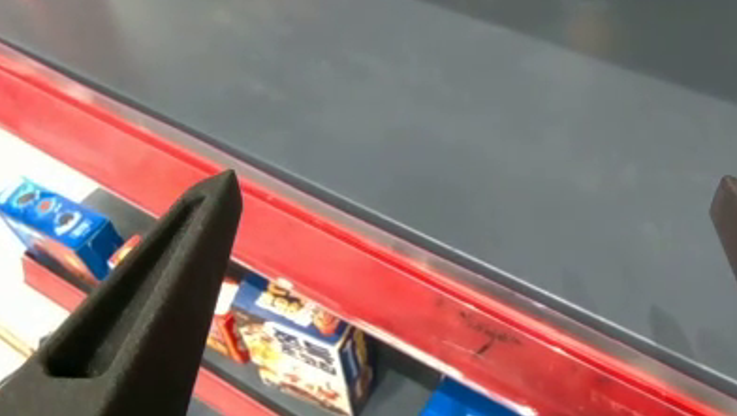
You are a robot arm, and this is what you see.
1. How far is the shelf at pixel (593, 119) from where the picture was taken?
That's 0.297 meters.
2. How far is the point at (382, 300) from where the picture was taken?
That's 0.283 meters.
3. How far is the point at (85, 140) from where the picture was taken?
That's 0.332 meters.
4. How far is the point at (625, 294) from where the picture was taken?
That's 0.239 meters.
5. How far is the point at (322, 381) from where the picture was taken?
That's 0.555 meters.
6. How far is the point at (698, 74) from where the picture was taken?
That's 0.315 meters.
